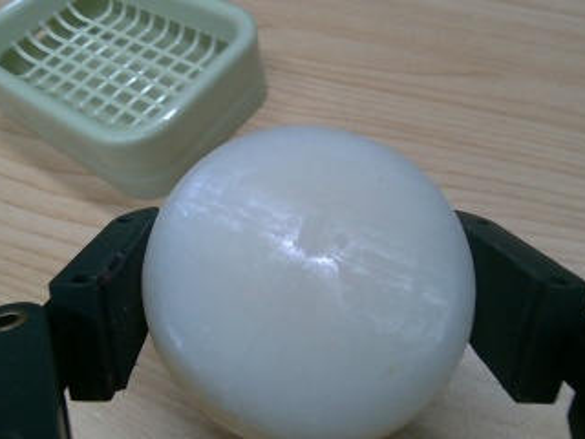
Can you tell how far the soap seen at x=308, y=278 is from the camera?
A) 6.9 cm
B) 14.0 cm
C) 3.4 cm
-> A
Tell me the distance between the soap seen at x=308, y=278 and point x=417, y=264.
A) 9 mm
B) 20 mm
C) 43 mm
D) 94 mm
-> B
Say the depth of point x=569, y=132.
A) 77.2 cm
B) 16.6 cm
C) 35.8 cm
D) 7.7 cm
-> B
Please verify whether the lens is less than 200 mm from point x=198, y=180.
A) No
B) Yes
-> B
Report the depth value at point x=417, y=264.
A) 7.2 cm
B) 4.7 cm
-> A
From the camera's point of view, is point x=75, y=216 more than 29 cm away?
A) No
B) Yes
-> A
